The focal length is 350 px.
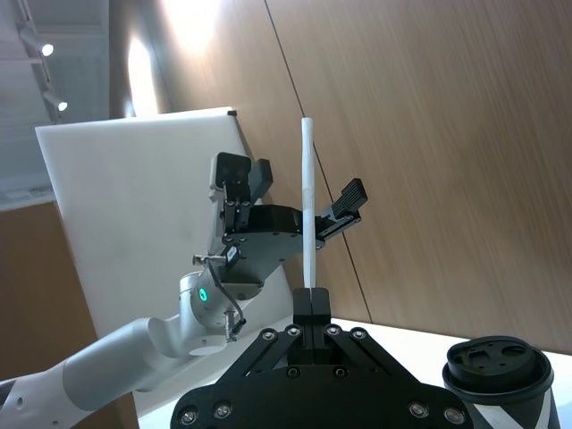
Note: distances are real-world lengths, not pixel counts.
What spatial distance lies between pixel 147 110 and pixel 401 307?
2.033 meters

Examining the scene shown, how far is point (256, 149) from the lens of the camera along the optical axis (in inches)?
42.24

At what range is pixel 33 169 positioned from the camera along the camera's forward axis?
11.642ft

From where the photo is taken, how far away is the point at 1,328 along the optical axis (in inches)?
30.36

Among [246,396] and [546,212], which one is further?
[546,212]

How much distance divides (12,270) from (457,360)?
36.15 inches

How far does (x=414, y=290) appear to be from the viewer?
2.188 feet

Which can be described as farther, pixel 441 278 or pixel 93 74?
pixel 93 74

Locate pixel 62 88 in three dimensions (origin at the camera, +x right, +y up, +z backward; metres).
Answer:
(-2.150, 1.207, -3.312)

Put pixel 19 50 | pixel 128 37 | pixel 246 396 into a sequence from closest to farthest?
1. pixel 246 396
2. pixel 128 37
3. pixel 19 50

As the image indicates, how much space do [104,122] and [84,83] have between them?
3.016 meters

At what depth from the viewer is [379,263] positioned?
2.398 ft

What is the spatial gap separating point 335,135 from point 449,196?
0.917ft

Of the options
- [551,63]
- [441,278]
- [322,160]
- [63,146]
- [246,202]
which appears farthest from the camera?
[63,146]

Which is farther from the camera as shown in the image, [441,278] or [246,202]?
[441,278]

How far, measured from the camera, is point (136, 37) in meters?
1.971

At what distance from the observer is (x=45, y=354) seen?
2.624 ft

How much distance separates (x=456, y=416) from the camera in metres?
0.098

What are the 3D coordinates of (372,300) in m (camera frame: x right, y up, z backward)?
(0.190, -0.194, -0.790)

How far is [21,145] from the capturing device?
3.516m

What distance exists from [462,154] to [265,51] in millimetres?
580

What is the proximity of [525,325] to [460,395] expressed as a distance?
0.275m

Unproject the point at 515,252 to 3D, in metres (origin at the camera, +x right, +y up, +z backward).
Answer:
(0.314, -0.052, -0.481)
